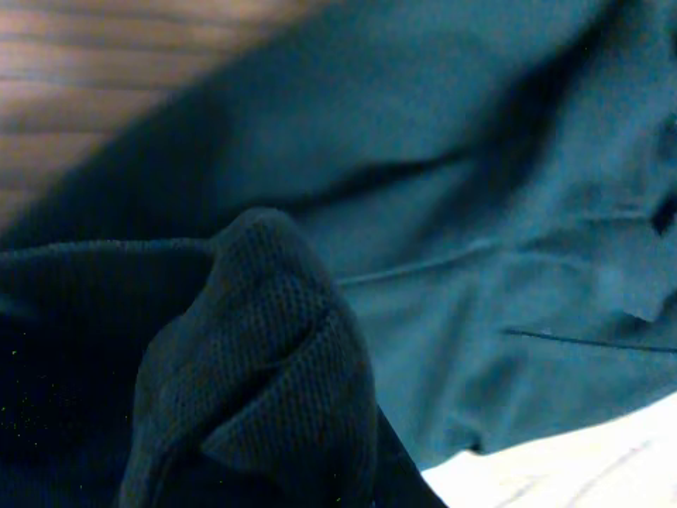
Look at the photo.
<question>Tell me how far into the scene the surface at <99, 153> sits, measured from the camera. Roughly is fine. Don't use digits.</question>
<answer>Six inches.</answer>
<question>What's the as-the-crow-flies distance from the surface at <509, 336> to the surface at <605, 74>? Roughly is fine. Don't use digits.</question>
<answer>Four inches.</answer>
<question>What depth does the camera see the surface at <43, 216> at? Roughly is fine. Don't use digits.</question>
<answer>Six inches.</answer>
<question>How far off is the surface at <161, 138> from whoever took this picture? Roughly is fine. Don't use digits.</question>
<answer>Six inches.</answer>
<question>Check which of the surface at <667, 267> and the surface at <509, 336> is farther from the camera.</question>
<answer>The surface at <509, 336>.</answer>
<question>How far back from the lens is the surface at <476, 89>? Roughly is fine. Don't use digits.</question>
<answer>Seven inches.</answer>
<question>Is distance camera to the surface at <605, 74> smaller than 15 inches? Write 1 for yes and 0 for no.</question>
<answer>1</answer>
